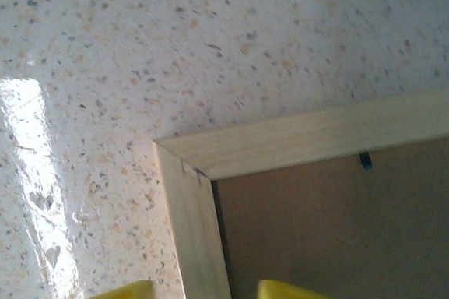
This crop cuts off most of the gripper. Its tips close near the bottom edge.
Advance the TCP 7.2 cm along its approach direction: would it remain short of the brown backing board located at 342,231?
no
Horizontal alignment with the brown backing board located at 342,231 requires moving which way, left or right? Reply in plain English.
Aligning the TCP with the brown backing board located at 342,231 requires a shift to the right.
